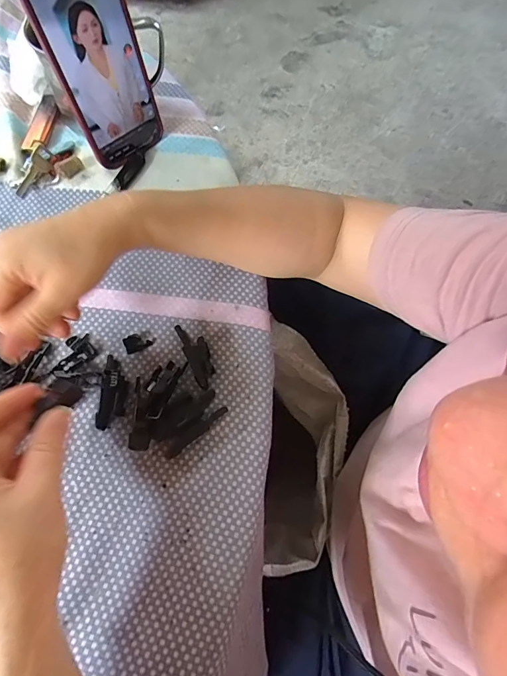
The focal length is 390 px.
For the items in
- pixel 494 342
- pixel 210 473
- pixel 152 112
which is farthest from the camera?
pixel 152 112

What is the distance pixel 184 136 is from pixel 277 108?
4.529 feet

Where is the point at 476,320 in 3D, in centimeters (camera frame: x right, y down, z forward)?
(14.5, -1.2, 27.1)

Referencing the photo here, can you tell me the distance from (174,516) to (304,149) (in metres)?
1.50

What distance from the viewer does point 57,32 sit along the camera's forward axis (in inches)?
10.84

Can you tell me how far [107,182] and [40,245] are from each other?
181 millimetres

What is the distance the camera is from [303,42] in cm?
176.3

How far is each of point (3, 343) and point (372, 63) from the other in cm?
200.5

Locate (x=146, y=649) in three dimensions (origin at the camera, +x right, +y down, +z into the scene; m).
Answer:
(-0.068, 0.194, 0.250)

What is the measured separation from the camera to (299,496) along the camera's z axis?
1.965 feet

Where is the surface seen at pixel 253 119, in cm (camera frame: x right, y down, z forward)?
(-0.3, -87.7, 153.0)

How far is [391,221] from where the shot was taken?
0.32 m

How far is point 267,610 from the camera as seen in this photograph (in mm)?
470

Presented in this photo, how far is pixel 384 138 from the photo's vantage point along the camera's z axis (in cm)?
153.1

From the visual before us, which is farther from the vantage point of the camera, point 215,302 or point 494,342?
point 215,302

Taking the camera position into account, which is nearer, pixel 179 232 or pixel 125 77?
pixel 179 232

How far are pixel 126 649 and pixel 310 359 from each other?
36.1 cm

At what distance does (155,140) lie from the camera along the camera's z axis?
38.8cm

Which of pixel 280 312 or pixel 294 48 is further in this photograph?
pixel 294 48

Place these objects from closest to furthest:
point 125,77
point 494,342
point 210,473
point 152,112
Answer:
point 494,342 → point 210,473 → point 125,77 → point 152,112

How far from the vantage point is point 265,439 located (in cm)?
30.0

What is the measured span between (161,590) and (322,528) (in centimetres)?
26.5

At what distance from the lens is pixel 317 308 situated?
1.725ft
